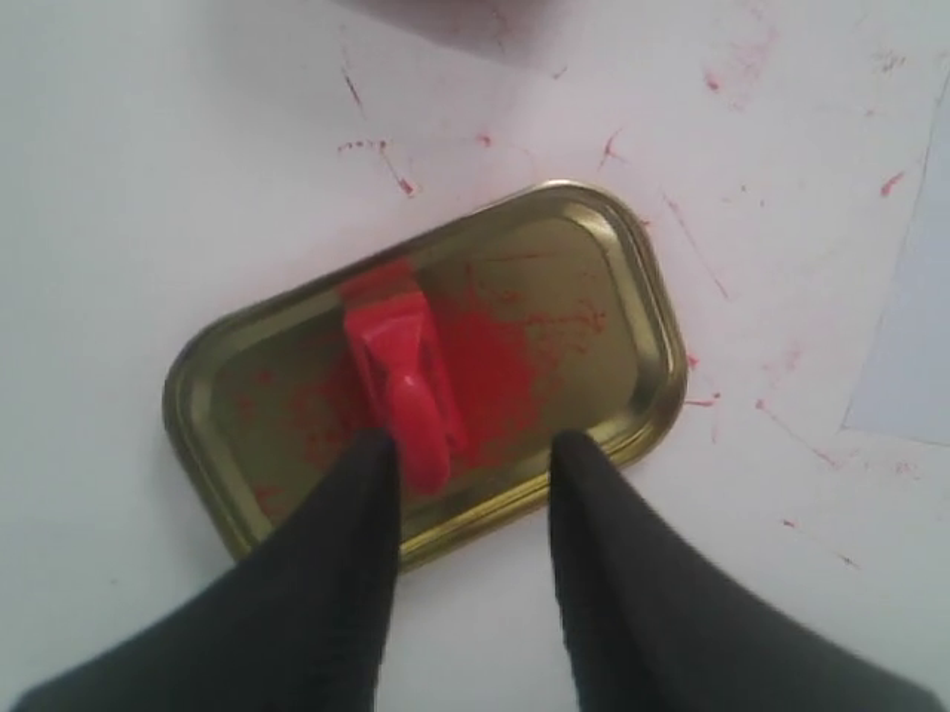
Lateral shift needed to align the end effector with the gold tin lid located at 542,285?
right 22 millimeters
How deep is the gold tin lid located at 542,285 relative to the fingertips, in the gripper's pointing direction?
roughly 99 millimeters
In the gripper's frame of reference, is the gold tin lid located at 542,285 up or down from the jaws' axis, and how much?
up 9 millimeters
